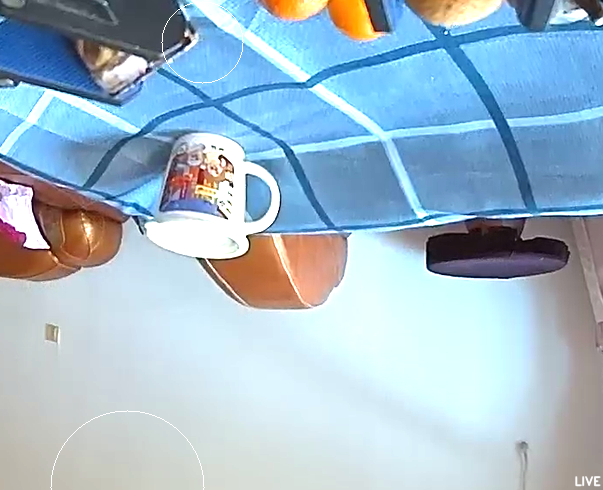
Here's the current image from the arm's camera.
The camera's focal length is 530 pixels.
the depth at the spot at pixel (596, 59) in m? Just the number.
0.27
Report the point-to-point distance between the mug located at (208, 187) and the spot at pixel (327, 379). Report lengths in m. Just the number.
2.17
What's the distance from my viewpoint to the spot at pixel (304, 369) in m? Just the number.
2.54
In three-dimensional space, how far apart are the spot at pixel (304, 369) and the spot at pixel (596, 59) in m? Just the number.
2.39
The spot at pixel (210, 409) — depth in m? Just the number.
2.57
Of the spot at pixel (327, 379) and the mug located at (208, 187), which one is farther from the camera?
spot at pixel (327, 379)
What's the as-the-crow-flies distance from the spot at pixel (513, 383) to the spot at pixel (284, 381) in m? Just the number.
1.11
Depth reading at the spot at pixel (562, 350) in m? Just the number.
2.35
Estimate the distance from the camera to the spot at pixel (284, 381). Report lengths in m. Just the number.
2.54
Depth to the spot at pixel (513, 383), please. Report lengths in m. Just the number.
2.37
